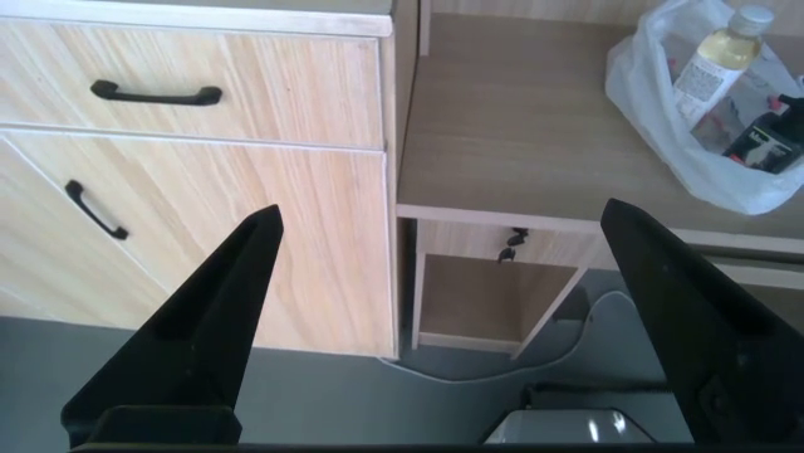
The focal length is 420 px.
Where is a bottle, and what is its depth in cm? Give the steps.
Pixel: (730, 48)
Endpoints: (700, 46), (738, 77)
Apparent size = √((738 - 700)² + (77 - 46)²) = 49 px
Real size ≈ 5.8 cm
Depth = focal length · real size / apparent size = 420 · 5.8 / 49 = 49.7 cm
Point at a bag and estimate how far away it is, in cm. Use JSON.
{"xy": [749, 190], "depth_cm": 44.9}
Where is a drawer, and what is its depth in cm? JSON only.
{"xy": [297, 82], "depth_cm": 36.5}
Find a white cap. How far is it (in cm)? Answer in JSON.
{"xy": [749, 23], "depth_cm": 46.3}
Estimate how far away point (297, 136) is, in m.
0.42
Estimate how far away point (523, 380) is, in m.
1.06
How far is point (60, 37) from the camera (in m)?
0.35
